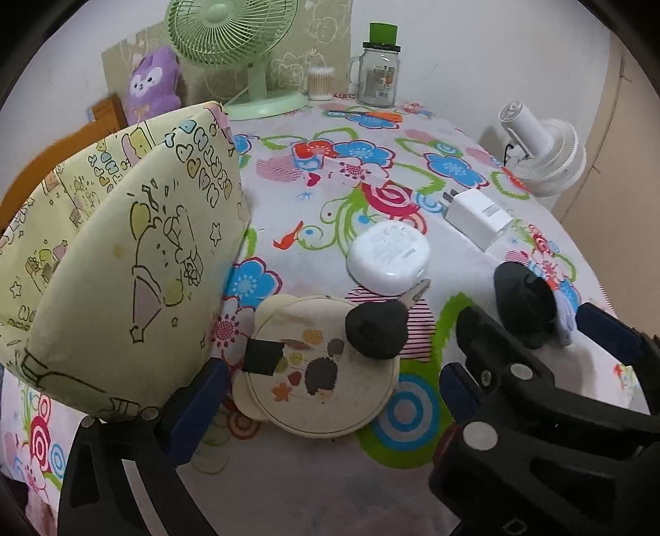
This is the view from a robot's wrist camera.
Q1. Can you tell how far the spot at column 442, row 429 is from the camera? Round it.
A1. 10 centimetres

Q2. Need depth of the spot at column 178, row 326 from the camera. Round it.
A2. 9 centimetres

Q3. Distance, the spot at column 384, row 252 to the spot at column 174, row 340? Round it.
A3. 12 centimetres

